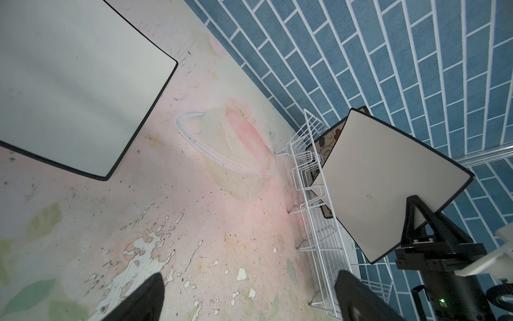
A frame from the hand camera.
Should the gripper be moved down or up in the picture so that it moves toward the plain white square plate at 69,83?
up
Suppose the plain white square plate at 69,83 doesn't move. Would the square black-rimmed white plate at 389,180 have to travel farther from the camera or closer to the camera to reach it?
closer
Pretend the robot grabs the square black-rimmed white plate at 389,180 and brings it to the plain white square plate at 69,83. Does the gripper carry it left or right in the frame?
left
